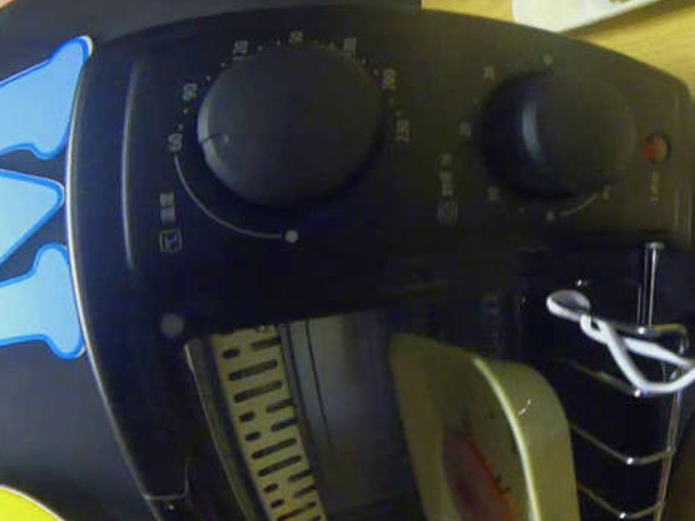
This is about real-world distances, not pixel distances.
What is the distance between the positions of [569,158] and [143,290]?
0.103m

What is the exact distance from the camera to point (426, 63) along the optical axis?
0.354 ft

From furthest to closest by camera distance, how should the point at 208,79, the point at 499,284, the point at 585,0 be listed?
the point at 585,0 > the point at 499,284 > the point at 208,79

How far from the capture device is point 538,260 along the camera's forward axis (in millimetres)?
120

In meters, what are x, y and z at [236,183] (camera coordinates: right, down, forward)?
(-0.024, -0.018, 0.095)

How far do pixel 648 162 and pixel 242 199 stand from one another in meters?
0.114

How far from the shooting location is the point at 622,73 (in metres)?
0.119

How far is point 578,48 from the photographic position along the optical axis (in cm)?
11.6

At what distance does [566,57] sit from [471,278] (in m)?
0.077

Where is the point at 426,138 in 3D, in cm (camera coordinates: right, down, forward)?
(1.7, -3.3, 10.9)

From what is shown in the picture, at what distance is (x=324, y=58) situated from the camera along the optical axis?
0.302 feet

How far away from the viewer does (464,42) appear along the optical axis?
0.359 feet

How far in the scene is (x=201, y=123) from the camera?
0.093 metres

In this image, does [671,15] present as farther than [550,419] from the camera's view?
Yes

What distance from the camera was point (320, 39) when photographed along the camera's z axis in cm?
10.2

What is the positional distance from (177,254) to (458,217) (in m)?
0.066

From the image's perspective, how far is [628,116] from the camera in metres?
0.110

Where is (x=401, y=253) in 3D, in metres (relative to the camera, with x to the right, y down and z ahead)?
(0.013, -0.002, 0.112)

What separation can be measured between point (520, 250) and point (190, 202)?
0.270ft

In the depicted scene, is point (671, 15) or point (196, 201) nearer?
point (196, 201)

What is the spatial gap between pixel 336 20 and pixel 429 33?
2.4cm

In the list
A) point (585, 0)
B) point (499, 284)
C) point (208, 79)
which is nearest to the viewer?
point (208, 79)

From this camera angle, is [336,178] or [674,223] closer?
[336,178]
